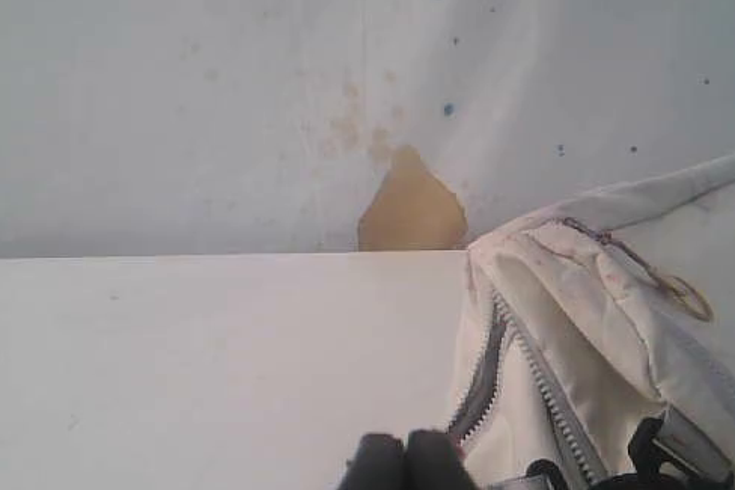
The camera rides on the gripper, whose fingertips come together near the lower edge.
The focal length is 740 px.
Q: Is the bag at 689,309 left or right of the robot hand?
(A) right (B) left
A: A
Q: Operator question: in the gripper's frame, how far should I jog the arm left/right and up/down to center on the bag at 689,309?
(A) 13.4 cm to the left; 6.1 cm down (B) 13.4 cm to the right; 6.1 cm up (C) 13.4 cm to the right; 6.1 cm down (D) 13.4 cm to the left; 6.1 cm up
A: C
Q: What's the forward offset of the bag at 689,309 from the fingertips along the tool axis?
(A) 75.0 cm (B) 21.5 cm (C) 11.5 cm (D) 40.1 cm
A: B
